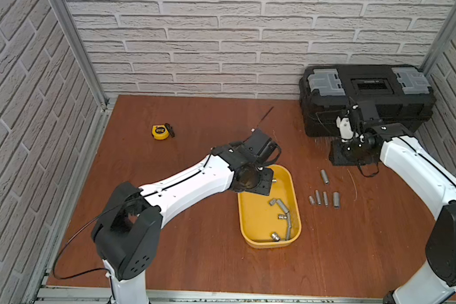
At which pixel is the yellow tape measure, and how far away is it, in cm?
(160, 132), 110.3 cm
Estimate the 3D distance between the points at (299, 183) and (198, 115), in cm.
44.8
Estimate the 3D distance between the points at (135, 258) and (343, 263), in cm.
60.9
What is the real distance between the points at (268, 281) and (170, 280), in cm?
25.6
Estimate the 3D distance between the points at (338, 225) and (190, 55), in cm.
73.6
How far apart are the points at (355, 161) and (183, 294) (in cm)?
64.4
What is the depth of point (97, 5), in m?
0.969
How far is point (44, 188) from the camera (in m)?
0.906
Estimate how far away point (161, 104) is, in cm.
123.0
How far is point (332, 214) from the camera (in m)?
0.949
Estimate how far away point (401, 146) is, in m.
0.599
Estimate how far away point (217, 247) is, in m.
0.882
